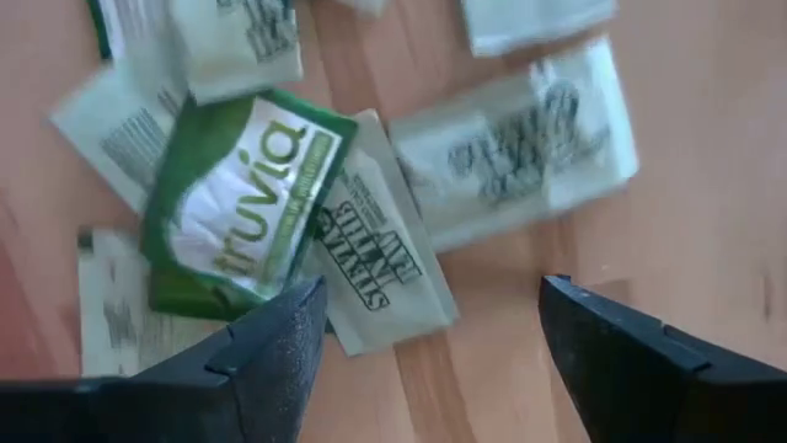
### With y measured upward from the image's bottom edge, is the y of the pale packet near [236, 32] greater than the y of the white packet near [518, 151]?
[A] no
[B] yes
B

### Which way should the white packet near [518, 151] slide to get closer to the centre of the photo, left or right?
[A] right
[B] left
B

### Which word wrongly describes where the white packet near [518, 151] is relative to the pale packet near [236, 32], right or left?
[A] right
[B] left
B

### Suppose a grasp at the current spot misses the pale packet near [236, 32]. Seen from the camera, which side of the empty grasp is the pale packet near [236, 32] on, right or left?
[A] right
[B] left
B

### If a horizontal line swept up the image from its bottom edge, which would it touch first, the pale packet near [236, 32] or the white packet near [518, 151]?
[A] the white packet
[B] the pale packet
A

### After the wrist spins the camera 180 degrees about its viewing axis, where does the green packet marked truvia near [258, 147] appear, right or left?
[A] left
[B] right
B

